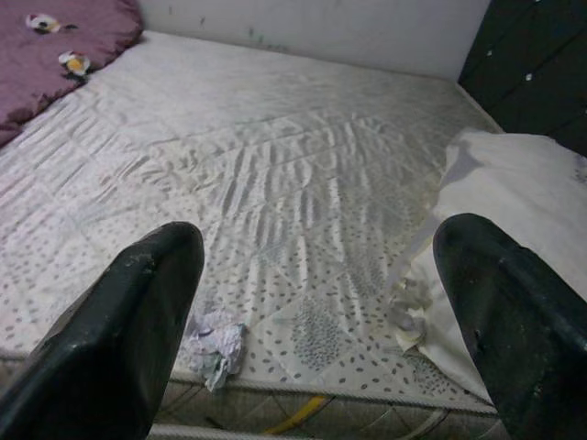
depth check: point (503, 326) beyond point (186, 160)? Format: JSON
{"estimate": false}
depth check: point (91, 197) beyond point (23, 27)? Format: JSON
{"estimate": false}
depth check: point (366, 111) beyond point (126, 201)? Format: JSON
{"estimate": true}
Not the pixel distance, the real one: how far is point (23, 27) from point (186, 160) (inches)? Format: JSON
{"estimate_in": 31.2}
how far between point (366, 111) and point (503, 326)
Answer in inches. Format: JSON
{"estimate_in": 42.8}
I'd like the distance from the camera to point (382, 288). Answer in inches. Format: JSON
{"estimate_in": 22.2}
